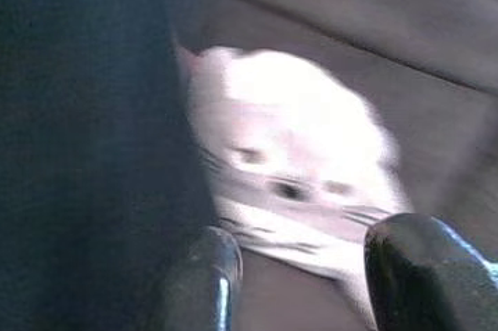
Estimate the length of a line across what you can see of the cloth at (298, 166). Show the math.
True size ≈ 25.3 cm
Opposite edges: (248, 248), (347, 90)
Apparent size = √((347 − 248)² + (248 − 90)²) = 186 px
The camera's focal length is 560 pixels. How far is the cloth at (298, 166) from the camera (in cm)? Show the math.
Distance from the camera = focal length × true size ÷ apparent size = 560 × 25.3 ÷ 186 = 76.2 cm
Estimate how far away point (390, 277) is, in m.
0.085
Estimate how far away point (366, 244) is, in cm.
9.7
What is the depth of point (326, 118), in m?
0.735
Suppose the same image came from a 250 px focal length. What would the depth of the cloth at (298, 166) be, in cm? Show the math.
Distance from the camera = focal length × true size ÷ apparent size = 250 × 25.3 ÷ 186 = 34.0 cm
